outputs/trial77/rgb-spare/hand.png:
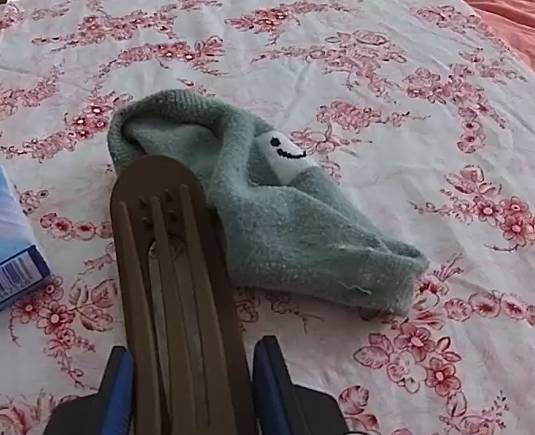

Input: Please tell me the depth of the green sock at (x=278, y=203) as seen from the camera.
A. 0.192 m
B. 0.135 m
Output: B.
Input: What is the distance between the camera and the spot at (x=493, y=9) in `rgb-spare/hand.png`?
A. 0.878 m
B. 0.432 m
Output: A.
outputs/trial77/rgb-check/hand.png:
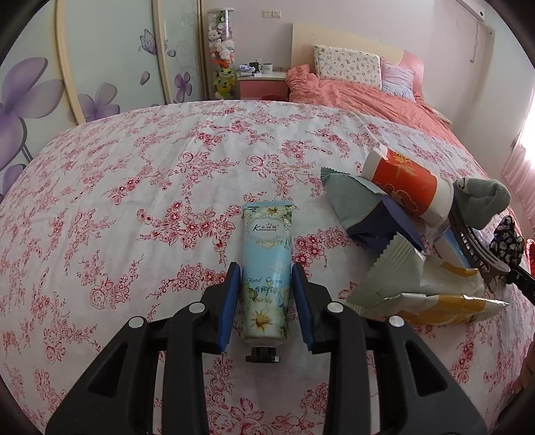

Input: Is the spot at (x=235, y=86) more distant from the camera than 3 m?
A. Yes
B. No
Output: B.
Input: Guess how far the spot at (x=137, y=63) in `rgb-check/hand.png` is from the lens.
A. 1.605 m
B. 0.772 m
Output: B.
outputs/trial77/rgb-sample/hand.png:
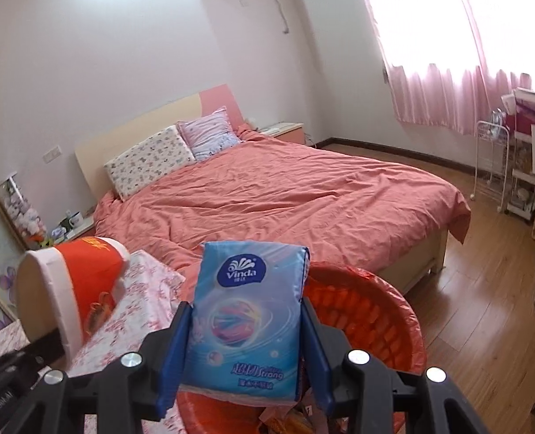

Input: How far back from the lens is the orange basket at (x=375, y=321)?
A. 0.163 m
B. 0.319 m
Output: B.
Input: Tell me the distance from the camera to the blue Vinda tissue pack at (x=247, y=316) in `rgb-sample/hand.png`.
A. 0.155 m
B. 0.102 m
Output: B.
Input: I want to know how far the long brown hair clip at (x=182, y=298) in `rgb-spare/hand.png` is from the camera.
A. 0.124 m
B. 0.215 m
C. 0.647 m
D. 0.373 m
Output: A.
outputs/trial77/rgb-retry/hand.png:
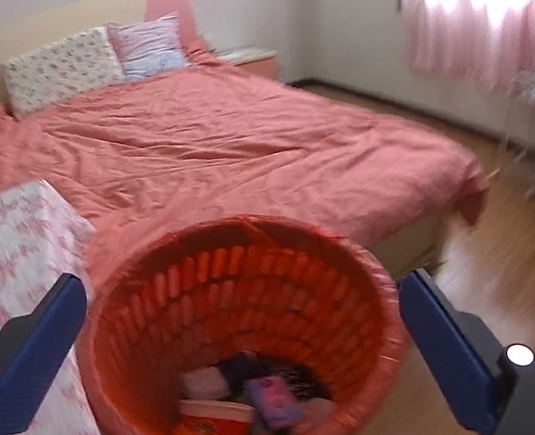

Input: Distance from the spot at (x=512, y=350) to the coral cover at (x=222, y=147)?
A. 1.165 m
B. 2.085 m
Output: A.
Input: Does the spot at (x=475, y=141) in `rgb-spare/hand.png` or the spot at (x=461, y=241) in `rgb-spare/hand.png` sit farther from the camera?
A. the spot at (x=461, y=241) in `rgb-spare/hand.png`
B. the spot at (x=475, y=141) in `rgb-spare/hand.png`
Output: B.
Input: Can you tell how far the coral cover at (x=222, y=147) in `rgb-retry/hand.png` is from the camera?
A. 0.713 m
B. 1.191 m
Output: B.
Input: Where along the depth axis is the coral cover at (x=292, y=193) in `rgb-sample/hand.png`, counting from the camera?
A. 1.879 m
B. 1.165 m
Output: B.
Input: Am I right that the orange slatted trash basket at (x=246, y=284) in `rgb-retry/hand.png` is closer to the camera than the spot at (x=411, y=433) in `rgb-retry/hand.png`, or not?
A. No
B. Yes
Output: B.
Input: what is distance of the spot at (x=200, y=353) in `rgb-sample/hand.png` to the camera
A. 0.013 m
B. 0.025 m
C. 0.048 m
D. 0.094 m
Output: D.
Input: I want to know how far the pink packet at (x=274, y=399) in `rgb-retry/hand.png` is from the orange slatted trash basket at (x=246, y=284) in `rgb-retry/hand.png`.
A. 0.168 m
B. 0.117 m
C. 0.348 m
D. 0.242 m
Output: A.
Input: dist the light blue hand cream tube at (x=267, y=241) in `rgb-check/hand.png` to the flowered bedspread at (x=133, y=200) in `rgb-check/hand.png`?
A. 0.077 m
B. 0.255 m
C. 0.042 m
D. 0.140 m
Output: D.
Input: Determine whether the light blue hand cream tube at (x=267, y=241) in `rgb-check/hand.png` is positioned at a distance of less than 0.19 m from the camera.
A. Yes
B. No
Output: A.
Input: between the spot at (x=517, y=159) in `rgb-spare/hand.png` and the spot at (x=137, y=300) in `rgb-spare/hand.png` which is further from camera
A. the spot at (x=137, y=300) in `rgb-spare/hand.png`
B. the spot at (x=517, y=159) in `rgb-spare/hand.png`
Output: B.
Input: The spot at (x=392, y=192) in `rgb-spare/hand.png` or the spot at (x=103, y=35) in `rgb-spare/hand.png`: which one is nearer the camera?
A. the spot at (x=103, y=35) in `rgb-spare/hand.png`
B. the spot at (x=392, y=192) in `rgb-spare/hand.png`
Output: B.
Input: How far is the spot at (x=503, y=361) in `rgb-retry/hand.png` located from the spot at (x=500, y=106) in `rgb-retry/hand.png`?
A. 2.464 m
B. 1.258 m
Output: A.
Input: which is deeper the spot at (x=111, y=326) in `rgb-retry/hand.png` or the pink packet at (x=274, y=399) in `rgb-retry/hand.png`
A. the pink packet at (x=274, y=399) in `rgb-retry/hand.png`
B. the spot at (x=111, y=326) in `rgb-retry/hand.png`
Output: A.
